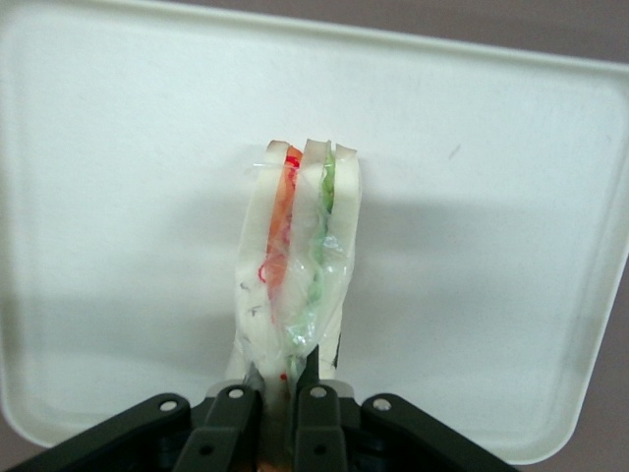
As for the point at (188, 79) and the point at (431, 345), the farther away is the point at (431, 345).
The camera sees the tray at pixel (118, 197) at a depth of 22cm.
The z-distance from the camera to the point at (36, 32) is 20cm.
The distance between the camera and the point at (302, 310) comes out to 15cm.
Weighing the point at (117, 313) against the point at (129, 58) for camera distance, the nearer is the point at (129, 58).
